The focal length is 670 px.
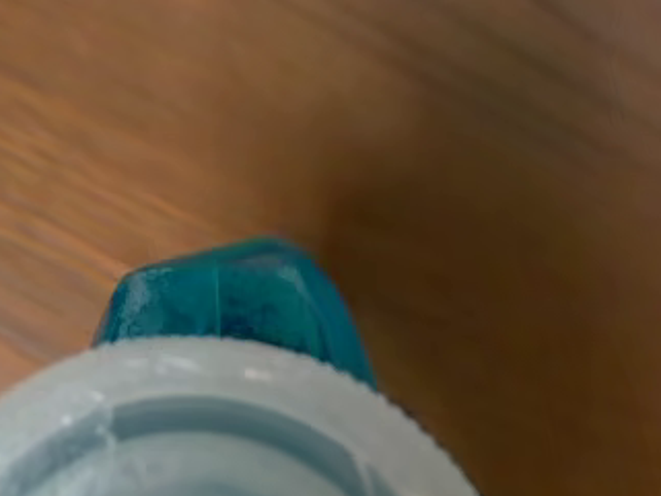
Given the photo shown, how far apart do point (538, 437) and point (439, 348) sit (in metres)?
0.044

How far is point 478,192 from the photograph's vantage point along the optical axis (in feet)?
0.813

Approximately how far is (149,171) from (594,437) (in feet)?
0.571

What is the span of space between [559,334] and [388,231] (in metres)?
0.069

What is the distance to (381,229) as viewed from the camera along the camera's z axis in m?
0.234

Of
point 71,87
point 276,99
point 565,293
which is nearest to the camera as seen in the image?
point 71,87

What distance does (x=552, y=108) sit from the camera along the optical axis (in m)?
0.263

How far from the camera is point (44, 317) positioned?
0.195 meters

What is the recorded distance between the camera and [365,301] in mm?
228

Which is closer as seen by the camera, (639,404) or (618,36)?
(639,404)

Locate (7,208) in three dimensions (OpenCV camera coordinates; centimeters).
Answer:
(-10.2, -1.2, 19.6)

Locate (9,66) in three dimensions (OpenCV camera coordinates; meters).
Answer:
(-0.105, -0.060, 0.203)

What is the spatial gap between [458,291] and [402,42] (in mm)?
91

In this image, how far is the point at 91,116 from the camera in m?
0.210

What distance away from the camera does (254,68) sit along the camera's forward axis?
0.230 m

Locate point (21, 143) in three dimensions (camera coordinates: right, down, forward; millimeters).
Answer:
(-99, -34, 201)

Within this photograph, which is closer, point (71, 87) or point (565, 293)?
point (71, 87)

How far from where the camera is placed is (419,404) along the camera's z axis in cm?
22.8

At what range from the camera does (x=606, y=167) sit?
10.44 inches

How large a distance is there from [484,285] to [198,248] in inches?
3.91

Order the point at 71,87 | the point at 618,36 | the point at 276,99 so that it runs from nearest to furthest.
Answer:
the point at 71,87, the point at 276,99, the point at 618,36

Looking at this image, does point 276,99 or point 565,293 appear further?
point 565,293

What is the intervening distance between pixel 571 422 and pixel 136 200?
164 mm
